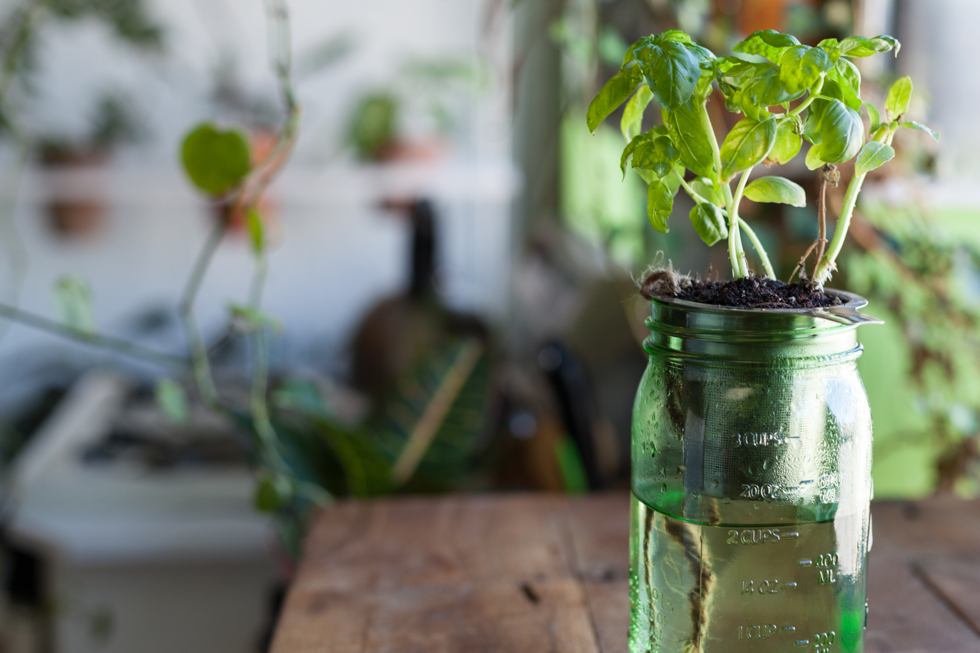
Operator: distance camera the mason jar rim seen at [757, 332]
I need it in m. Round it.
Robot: 0.51 metres.
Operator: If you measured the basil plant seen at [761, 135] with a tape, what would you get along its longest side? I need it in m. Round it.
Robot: 0.13 metres.
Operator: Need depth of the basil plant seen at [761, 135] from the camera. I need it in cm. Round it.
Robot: 49 centimetres.
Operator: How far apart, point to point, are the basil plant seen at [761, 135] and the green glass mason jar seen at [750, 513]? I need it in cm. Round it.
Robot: 15 centimetres.
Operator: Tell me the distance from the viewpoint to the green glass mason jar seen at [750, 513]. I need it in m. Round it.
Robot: 0.52 metres.
